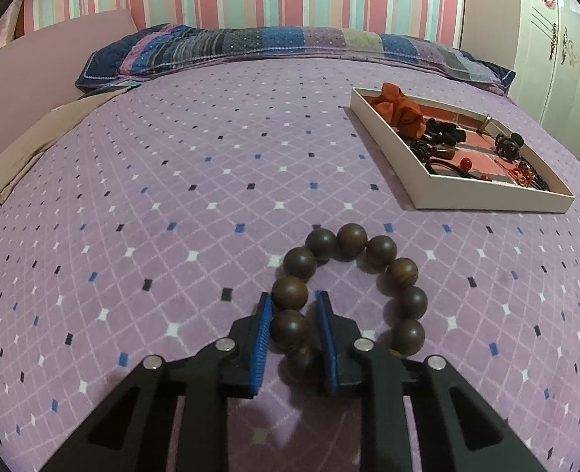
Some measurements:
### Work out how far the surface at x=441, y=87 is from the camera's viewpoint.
Relative to the camera, the surface at x=441, y=87 sits at a depth of 561 millimetres.

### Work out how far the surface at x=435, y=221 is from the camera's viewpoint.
Relative to the camera, the surface at x=435, y=221 sits at a depth of 172 millimetres.

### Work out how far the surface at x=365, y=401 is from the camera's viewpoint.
Relative to the camera, the surface at x=365, y=401 sits at a depth of 53 millimetres.

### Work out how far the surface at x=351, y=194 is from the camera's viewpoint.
Relative to the camera, the surface at x=351, y=194 sits at a depth of 195 millimetres.

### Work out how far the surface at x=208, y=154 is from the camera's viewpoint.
Relative to the camera, the surface at x=208, y=154 sits at a depth of 244 millimetres.

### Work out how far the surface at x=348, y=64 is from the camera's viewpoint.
Relative to the camera, the surface at x=348, y=64 sits at a depth of 672 millimetres.

